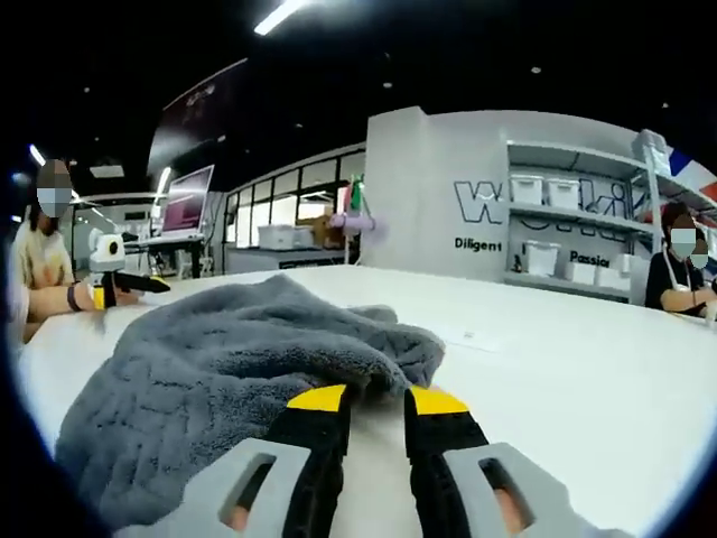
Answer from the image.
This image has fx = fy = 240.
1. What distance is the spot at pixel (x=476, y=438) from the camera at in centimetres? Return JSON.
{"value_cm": 6.7}
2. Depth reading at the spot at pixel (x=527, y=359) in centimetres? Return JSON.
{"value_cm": 21.8}
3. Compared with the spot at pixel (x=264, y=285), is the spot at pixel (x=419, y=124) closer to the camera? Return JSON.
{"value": false}
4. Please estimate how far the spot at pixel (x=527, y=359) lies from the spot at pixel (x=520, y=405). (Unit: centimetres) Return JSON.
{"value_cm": 9.6}
